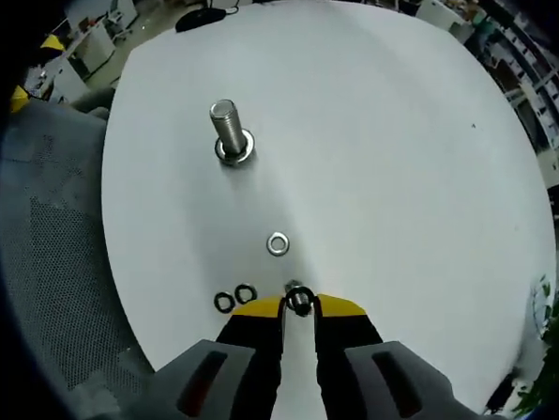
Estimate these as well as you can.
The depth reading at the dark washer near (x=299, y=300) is 5 inches.
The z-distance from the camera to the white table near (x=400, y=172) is 7 inches.
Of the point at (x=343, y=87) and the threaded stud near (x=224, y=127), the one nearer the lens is the threaded stud near (x=224, y=127).
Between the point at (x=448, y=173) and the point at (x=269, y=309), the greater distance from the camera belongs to the point at (x=448, y=173).
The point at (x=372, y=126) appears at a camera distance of 7 inches.
